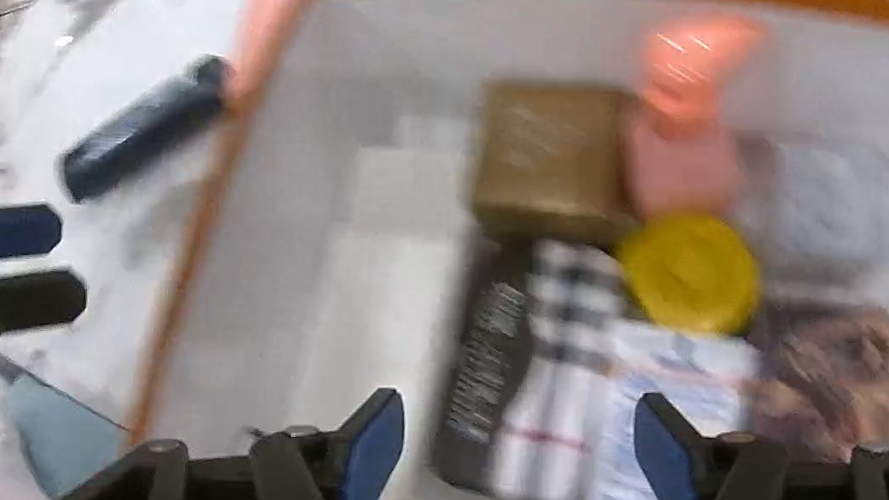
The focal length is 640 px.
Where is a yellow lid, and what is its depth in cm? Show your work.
Position in the image: (690, 273)
Edge pixels: (622, 273), (760, 273)
Size in pixels = 760 - 622 = 138 px
Real size ~ 5.7 cm
Depth = focal length * real size / size in pixels = 640 * 5.7 / 138 = 26.4 cm
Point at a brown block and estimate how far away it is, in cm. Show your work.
Position in the image: (549, 162)
Edge pixels: (552, 238), (559, 82)
Size in pixels = sqrt((559 - 552)**2 + (238 - 82)**2) = 156 px
Real size ~ 6.5 cm
Depth = focal length * real size / size in pixels = 640 * 6.5 / 156 = 26.7 cm
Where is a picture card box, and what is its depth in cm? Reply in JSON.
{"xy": [827, 372], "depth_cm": 22.2}
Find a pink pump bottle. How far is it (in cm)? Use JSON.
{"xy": [681, 124], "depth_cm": 21.6}
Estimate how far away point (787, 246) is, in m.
0.223
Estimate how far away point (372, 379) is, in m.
0.255
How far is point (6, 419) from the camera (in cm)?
32.5
